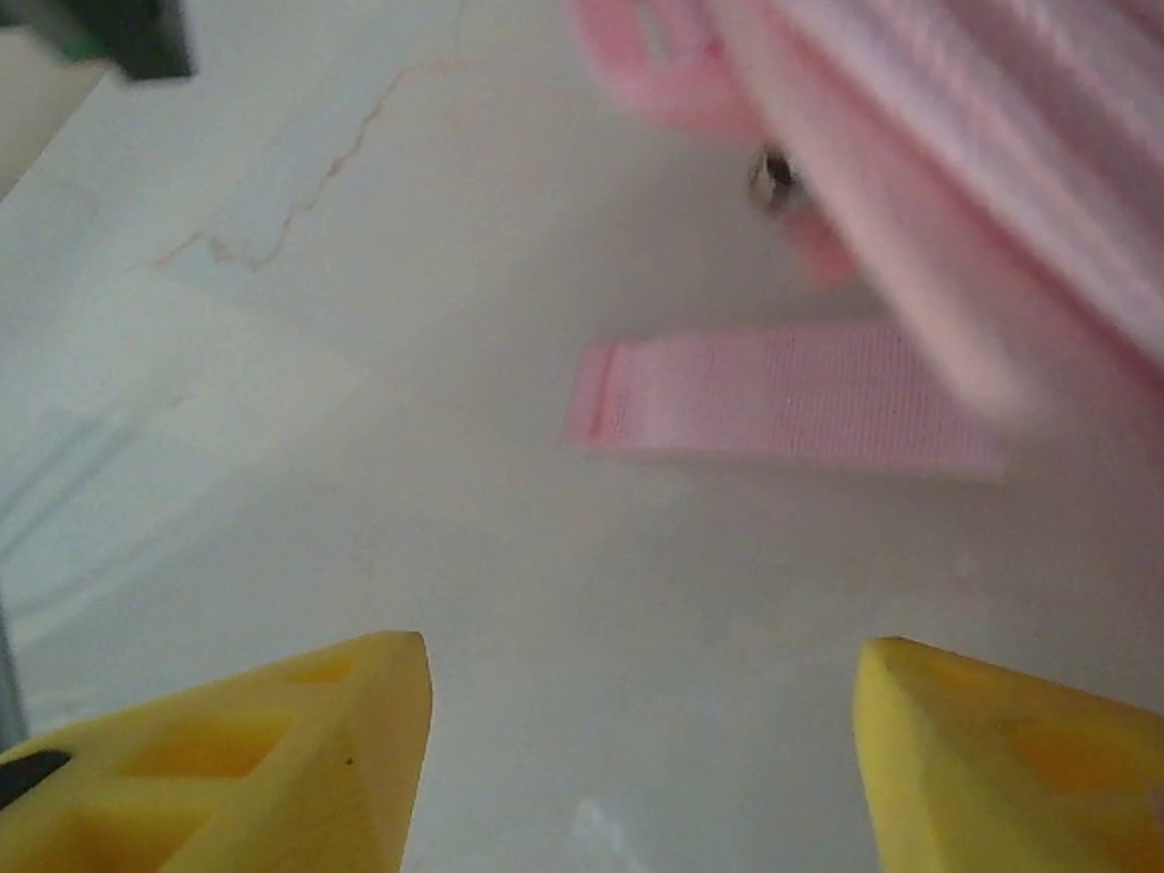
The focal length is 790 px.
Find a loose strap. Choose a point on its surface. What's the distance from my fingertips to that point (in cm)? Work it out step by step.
Where the fingertips would meet: pixel (642, 673), depth ~ 9.4 cm
Loose strap: pixel (797, 401), depth ~ 16.6 cm
Ahead = object depth - fingertip depth = 16.6 - 9.4 = 7.2 cm
Right of the fingertips ~ 3.4 cm
Down from the fingertips ~ -3.1 cm
Straight-line distance = sqrt(ahead**2 + right**2 + down**2) = sqrt(7.2**2 + 3.4**2 + (-3.1)**2) = 8.5 cm
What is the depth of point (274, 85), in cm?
31.4
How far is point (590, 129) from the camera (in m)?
0.224
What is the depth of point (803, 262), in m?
0.179
